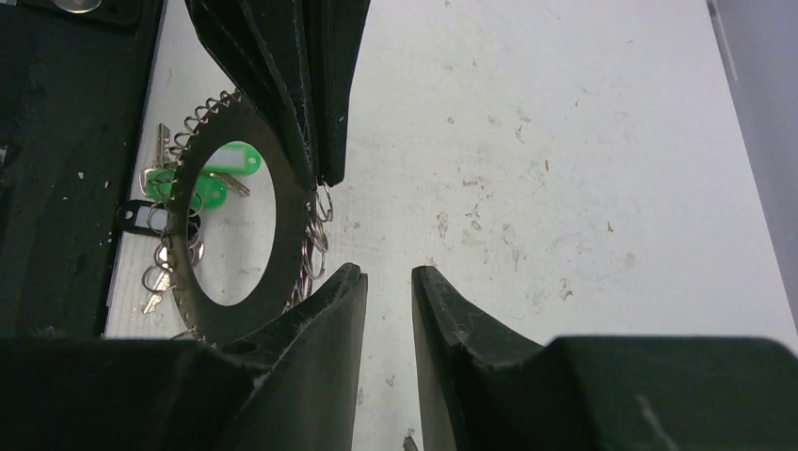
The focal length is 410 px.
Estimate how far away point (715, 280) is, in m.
0.45
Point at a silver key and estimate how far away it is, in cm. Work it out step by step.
Pixel: (236, 187)
Endpoints: (217, 173), (249, 195)
Apparent span = √((249 - 217)² + (195 - 173)²) = 39 px
Actual span ≈ 2.5 cm
Depth = focal length · actual span / apparent span = 410 · 2.5 / 39 = 26.3 cm
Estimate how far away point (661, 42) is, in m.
0.54
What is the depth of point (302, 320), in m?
0.09
